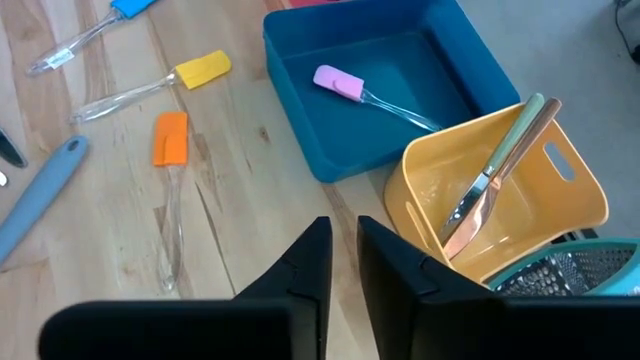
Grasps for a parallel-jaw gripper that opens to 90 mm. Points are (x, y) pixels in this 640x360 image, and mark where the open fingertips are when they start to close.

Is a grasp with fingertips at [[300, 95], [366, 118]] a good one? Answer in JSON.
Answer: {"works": false, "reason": "misses"}

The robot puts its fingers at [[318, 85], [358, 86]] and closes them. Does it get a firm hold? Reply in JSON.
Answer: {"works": false, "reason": "too_narrow"}

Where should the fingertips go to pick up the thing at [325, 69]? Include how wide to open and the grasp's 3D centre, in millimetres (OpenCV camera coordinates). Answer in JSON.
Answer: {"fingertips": [[305, 78], [367, 92]], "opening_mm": 78, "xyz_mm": [23, -112, 397]}

